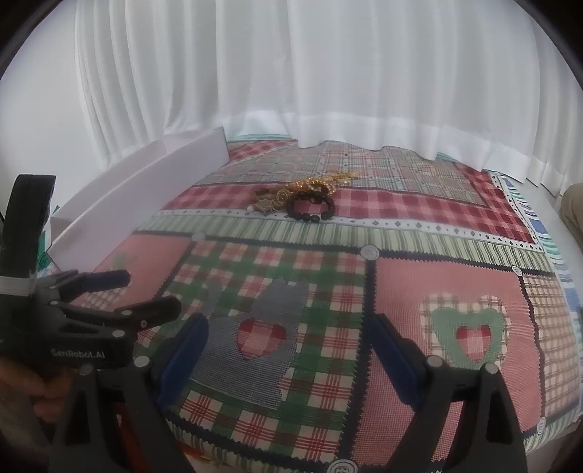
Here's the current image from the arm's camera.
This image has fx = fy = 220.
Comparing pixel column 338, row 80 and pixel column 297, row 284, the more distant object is pixel column 338, row 80.
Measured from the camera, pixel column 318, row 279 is 24.1 centimetres away.
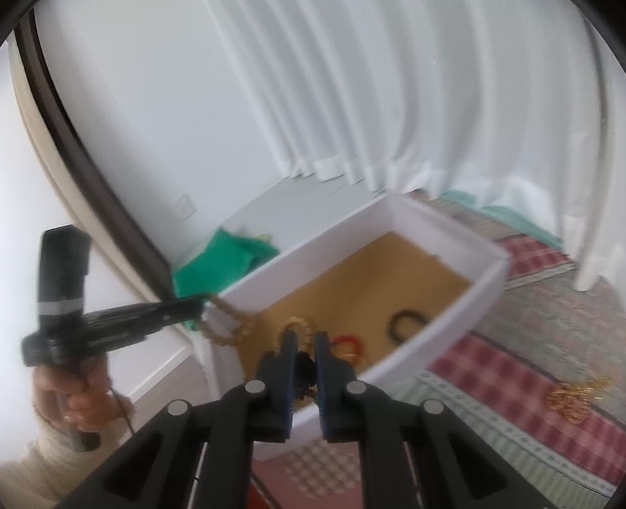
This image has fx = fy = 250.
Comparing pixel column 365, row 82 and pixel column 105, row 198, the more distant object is pixel column 105, row 198.
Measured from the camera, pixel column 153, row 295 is 76.4 centimetres away.
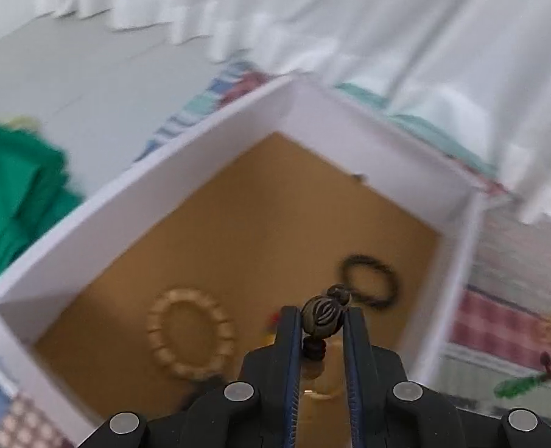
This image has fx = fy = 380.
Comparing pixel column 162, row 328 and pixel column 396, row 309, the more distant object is pixel column 396, row 309.
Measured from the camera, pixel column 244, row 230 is 43.3 centimetres away.
